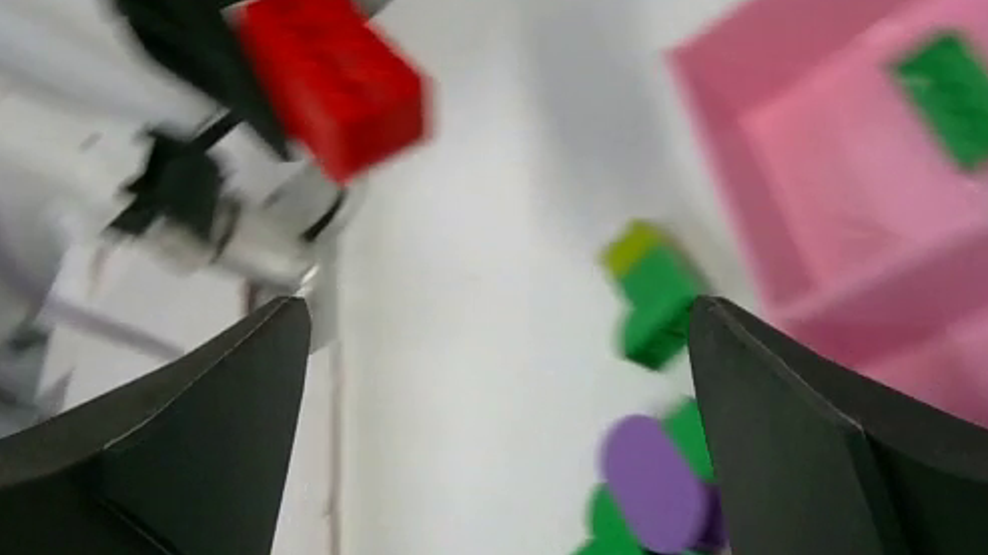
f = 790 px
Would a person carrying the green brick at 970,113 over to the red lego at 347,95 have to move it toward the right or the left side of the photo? left
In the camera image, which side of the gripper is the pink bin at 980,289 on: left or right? right
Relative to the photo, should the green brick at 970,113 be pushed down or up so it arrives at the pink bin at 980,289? down
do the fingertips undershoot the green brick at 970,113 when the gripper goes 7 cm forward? yes
